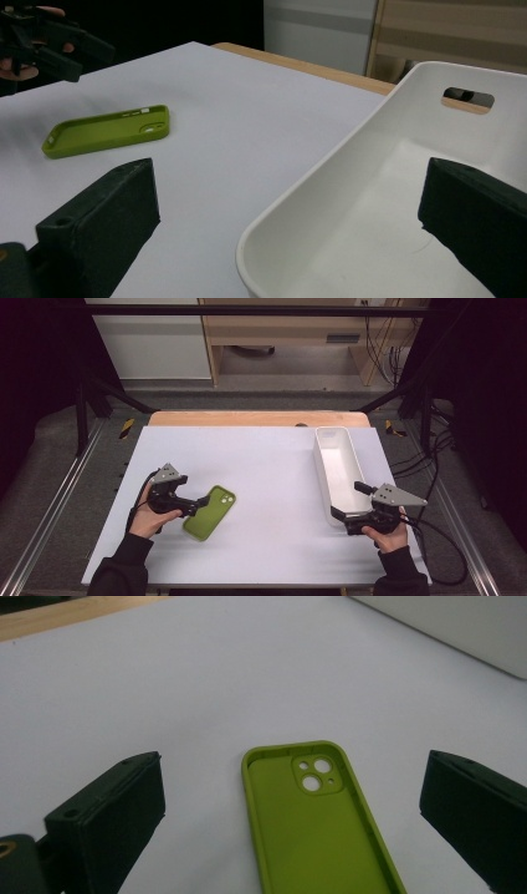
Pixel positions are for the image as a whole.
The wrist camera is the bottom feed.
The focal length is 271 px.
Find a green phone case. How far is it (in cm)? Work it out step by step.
Position in the image: (317, 825)
Edges: (250, 833), (371, 814)
Size in pixels = √((371 − 250)² + (833 − 814)²) = 122 px
Physical size ≈ 7.7 cm
Depth = focal length × physical size / size in pixels = 271 × 7.7 / 122 = 17.1 cm
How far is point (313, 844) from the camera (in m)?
0.16
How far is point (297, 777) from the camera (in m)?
0.19
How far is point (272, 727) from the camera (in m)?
0.22
